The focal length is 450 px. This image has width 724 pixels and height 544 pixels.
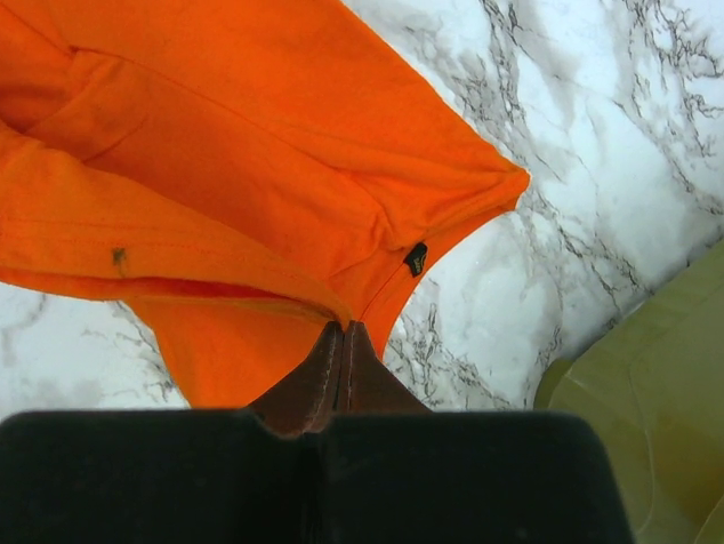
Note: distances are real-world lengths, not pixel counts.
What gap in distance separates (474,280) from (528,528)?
297mm

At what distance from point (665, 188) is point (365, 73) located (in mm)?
240

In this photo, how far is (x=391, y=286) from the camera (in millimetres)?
295

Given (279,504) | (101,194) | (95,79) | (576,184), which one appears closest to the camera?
(279,504)

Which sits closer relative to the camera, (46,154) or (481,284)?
(46,154)

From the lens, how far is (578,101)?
30.2cm

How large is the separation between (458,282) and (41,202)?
24.2cm

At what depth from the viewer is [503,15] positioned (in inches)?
11.02

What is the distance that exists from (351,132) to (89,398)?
23.5cm

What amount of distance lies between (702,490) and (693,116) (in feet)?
0.851

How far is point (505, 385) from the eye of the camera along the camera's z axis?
342 mm

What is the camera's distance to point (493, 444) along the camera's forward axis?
0.033 meters

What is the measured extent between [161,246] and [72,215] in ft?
0.136

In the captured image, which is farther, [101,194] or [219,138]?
[219,138]

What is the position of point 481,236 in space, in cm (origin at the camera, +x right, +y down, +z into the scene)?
(8.3, -2.5, 31.0)

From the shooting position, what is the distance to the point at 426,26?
0.273m

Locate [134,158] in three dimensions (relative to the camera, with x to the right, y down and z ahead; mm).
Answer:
(-129, -64, 252)

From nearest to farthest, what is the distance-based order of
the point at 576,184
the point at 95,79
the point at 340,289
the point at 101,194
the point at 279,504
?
the point at 279,504 < the point at 101,194 < the point at 95,79 < the point at 340,289 < the point at 576,184

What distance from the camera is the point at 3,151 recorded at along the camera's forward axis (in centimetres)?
19.4

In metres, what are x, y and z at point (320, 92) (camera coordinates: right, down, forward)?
(-0.024, -0.105, 0.262)

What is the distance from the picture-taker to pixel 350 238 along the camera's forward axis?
28.1 cm

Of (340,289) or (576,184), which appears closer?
(340,289)

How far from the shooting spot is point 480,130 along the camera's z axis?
0.294 m
